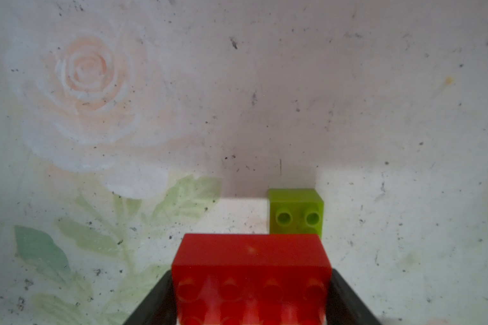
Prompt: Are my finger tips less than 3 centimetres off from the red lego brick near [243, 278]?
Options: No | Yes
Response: Yes

